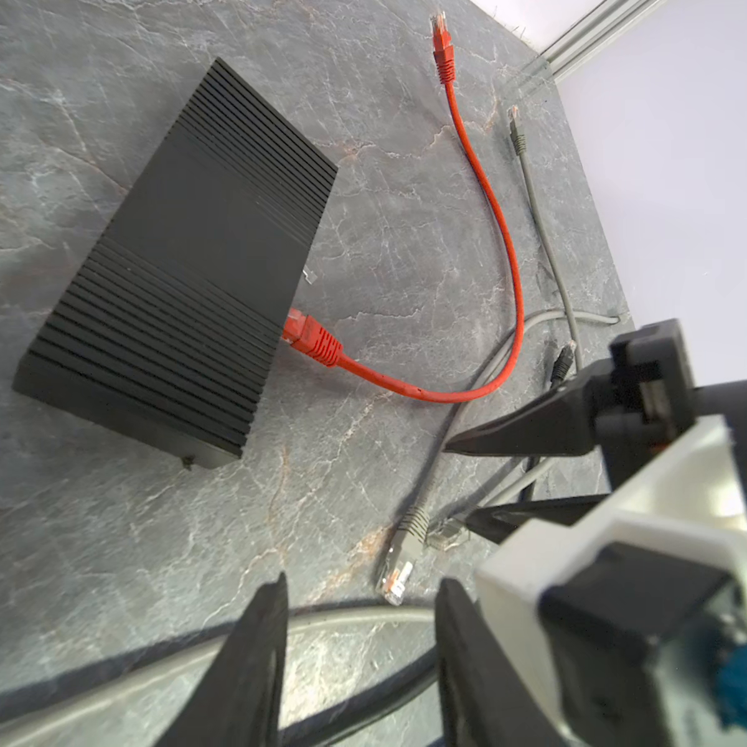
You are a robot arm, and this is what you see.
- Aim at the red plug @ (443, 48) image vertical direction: up
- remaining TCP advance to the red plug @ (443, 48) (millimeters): 312
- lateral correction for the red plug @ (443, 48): right
